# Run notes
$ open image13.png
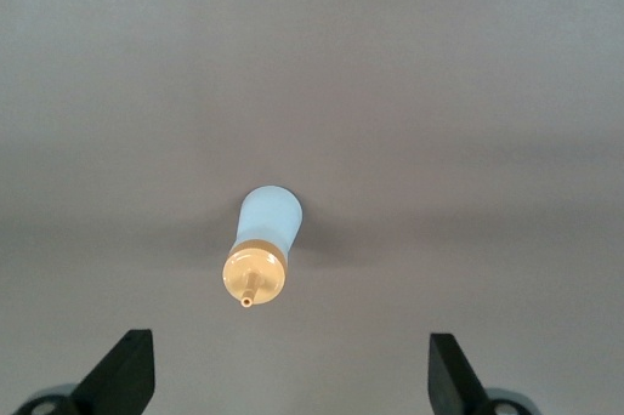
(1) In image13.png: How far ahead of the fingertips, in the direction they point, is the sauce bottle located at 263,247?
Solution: 23.0 cm
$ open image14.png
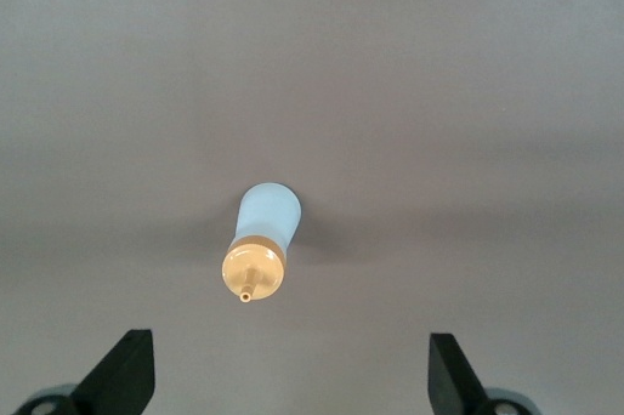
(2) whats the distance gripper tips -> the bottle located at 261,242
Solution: 24.2 cm
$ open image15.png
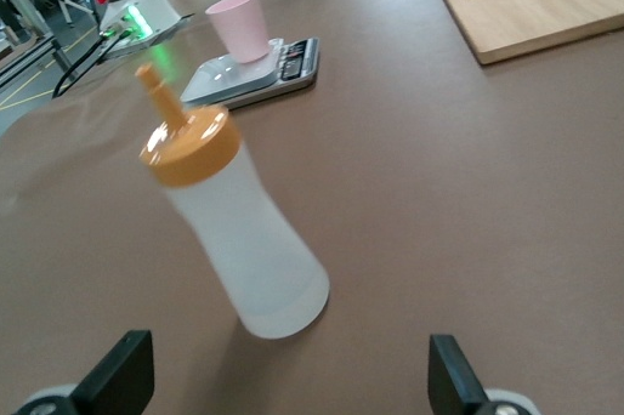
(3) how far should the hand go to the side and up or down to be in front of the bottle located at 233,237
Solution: left 4.2 cm; up 0.8 cm
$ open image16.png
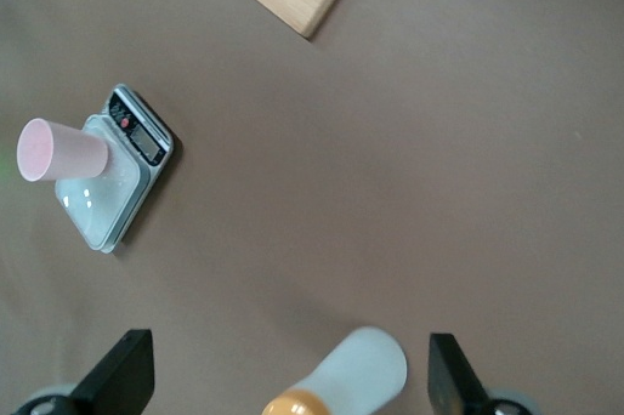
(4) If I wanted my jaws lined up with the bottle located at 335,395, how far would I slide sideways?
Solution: right 2.0 cm
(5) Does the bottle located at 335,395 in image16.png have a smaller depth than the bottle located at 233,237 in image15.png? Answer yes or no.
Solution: no
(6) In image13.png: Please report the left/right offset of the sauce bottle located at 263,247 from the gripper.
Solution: left 4.0 cm
